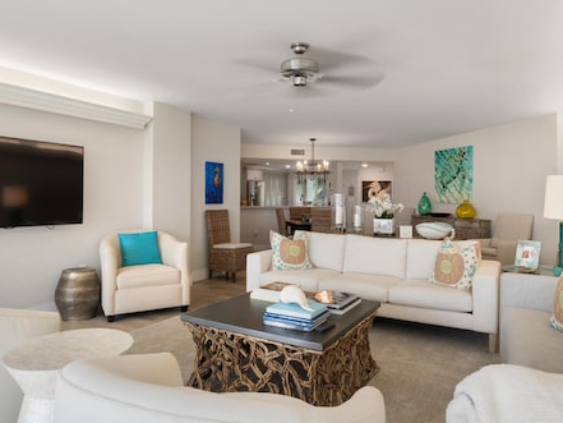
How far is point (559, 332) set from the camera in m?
2.26

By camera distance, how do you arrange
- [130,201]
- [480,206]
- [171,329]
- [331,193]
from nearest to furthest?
[171,329] → [130,201] → [480,206] → [331,193]

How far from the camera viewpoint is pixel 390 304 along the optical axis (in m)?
3.71

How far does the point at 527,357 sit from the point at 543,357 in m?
0.07

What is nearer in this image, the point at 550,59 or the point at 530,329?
the point at 530,329

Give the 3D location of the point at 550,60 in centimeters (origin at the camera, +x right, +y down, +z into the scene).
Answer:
(226, -126, 330)

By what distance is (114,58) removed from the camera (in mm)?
3422

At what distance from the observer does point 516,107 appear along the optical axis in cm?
503

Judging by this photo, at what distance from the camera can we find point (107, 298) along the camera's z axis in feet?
13.5

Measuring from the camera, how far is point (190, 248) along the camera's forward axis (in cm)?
592

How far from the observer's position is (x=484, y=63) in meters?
3.39

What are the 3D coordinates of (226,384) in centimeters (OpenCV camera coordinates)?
(-33, 105, 253)

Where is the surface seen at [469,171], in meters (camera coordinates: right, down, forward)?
(3.26, -0.69, 6.94)

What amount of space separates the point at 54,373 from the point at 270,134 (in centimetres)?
633

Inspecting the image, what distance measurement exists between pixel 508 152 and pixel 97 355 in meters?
6.30

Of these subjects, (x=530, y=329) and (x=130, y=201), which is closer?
(x=530, y=329)

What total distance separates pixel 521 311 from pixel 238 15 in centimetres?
271

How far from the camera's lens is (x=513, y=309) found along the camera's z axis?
2795 mm

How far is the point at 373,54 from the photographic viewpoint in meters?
3.23

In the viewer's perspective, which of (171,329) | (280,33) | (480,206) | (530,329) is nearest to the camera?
(530,329)

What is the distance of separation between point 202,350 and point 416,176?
6.85 metres

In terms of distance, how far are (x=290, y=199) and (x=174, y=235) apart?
7166 mm

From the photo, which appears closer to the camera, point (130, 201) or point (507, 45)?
point (507, 45)
